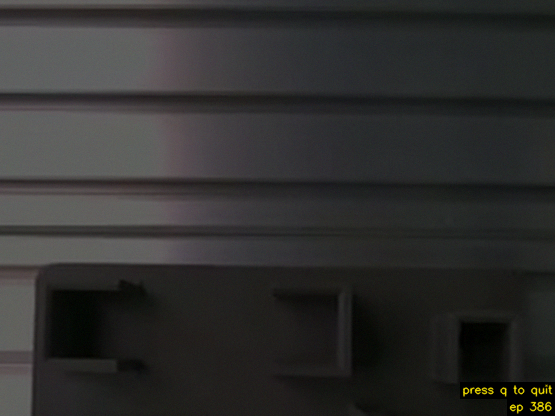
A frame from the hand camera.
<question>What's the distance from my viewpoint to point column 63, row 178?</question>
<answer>about 40.3 centimetres</answer>
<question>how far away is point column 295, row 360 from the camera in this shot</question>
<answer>about 37.7 centimetres</answer>
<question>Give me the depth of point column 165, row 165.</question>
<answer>about 40.1 centimetres</answer>
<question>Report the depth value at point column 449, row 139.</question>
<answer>about 39.7 centimetres</answer>
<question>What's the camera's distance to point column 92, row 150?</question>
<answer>about 40.4 centimetres</answer>
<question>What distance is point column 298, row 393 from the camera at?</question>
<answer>about 37.5 centimetres</answer>
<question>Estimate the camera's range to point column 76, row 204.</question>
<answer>about 40.1 centimetres</answer>
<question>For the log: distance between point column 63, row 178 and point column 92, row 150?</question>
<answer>about 1.8 centimetres</answer>
